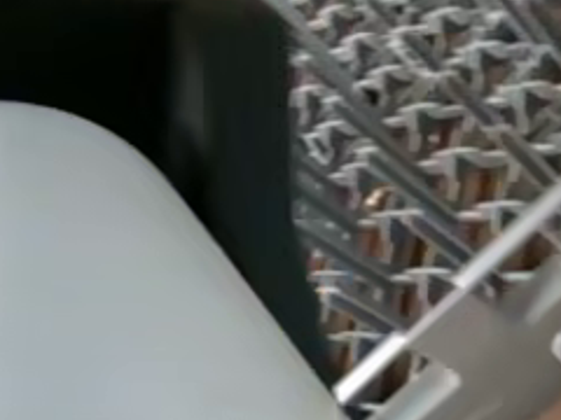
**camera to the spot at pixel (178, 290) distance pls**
From where the picture was taken, the spot at pixel (178, 290) is about 9.2 centimetres away.

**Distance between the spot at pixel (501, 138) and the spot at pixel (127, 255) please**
The spot at pixel (127, 255) lies at a distance from the spot at pixel (501, 138) of about 31.0 centimetres.

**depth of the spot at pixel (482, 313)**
The z-distance from the camera to the spot at pixel (482, 313) is 29.7 centimetres.

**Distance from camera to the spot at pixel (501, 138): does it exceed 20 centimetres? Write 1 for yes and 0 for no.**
1

